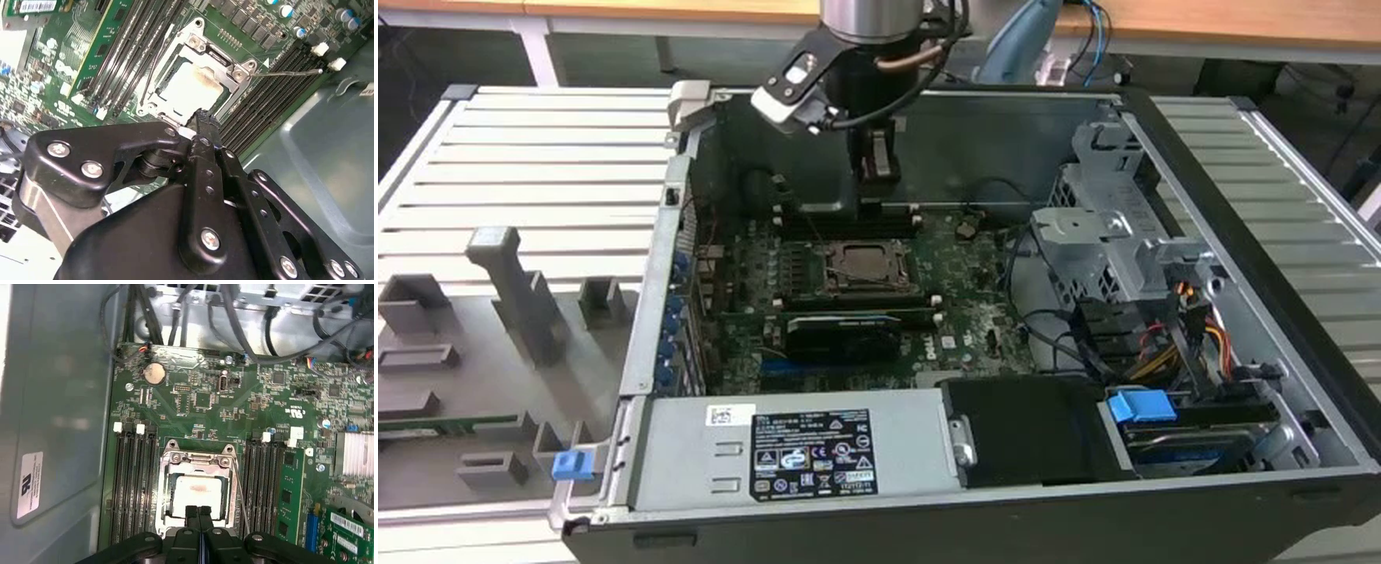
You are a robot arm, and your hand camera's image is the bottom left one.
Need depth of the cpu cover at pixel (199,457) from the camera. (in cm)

22.0 cm

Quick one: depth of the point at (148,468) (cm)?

22.2 cm

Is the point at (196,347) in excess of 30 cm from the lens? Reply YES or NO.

NO

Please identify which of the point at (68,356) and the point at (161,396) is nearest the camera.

The point at (68,356)

